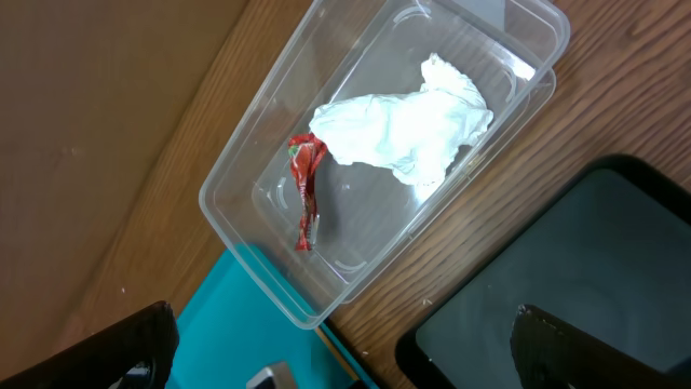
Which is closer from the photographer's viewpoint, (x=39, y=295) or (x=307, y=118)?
(x=307, y=118)

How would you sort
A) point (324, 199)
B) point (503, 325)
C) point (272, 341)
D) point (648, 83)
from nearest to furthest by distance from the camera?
point (648, 83) → point (503, 325) → point (324, 199) → point (272, 341)

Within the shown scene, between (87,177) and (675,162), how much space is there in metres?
0.66

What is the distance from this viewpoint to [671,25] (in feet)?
0.91

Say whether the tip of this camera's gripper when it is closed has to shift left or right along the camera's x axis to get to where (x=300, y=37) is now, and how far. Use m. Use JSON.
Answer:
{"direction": "left", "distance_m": 0.037}

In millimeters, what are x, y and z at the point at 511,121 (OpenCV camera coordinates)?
(159, -67, 328)

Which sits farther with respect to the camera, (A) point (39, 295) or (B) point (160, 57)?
(A) point (39, 295)

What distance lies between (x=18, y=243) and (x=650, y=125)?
74.5cm

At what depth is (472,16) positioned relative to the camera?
1.113 ft

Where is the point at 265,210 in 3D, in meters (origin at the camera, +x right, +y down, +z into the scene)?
(-0.101, 0.022, 0.457)

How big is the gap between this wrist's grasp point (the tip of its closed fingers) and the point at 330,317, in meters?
0.35

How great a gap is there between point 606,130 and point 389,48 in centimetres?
22.0

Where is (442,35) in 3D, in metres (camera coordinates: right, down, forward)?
(0.102, -0.161, 0.356)

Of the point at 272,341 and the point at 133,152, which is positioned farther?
the point at 133,152

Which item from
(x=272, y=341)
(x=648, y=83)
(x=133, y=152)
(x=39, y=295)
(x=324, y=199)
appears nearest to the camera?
(x=648, y=83)

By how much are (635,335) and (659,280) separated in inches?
1.99

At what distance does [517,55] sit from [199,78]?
41.1 cm

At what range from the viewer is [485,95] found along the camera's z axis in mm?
338

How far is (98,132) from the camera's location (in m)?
0.45

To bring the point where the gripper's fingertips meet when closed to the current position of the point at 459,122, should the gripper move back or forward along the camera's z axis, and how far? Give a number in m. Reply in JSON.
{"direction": "forward", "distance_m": 0.215}

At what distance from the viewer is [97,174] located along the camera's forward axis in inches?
19.54

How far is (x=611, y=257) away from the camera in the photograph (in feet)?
0.98

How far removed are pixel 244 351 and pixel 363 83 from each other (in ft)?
1.28

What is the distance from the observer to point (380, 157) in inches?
14.17

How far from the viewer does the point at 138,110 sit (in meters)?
0.47

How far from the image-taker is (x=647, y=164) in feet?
0.93

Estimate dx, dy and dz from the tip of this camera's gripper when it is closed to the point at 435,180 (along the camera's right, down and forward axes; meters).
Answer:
(0.091, -0.046, 0.247)
